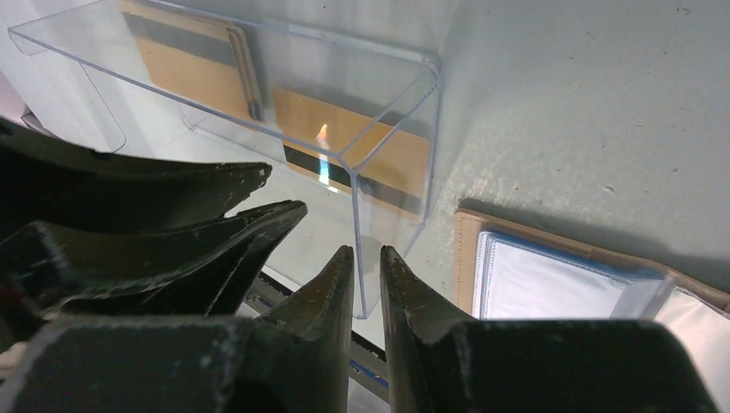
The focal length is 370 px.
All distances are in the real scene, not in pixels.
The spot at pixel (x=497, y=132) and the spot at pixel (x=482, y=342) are 120 millimetres apart.
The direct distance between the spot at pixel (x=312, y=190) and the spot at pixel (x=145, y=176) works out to 108 millimetres.
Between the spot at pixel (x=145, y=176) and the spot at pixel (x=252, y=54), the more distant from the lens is the spot at pixel (x=252, y=54).
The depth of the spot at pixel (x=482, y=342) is 33 millimetres.
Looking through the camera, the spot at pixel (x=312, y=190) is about 238 millimetres away.
